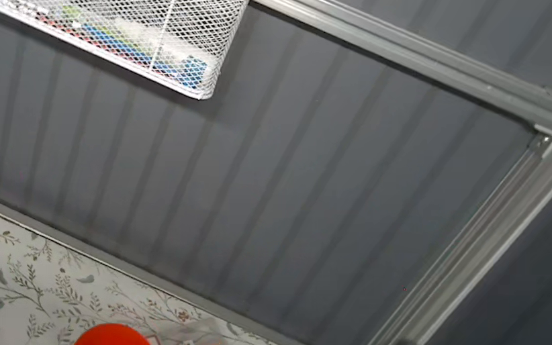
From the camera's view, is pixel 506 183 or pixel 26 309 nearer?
pixel 26 309

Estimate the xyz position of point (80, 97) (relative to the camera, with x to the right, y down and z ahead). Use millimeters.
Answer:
(-278, -98, 592)

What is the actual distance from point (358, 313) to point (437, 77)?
0.37m

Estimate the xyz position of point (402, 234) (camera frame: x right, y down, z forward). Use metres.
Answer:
(0.160, 0.074, 0.693)

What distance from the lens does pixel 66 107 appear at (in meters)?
0.60

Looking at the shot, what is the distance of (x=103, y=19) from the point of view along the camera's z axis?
429mm

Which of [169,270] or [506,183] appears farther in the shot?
[169,270]

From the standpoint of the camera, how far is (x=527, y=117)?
0.58 metres

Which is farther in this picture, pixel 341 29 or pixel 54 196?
pixel 54 196

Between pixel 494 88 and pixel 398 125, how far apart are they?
10.4 centimetres

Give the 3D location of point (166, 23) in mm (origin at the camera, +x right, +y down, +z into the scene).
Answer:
(-107, -137, 420)

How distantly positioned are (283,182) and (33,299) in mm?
374

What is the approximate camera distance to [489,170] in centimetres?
64.1

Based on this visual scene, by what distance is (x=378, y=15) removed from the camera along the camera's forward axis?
0.54 metres

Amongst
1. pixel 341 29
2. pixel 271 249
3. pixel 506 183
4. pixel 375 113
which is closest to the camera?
pixel 341 29

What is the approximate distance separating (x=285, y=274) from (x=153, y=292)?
20.2cm

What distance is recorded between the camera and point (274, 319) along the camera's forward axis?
0.78 metres

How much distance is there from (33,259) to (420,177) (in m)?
0.54

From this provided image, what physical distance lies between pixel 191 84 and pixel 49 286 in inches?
14.39

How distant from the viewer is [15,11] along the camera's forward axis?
406 millimetres

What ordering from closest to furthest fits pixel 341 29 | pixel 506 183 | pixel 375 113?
pixel 341 29, pixel 375 113, pixel 506 183

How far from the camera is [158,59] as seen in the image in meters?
0.44

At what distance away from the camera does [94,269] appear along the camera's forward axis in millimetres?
664
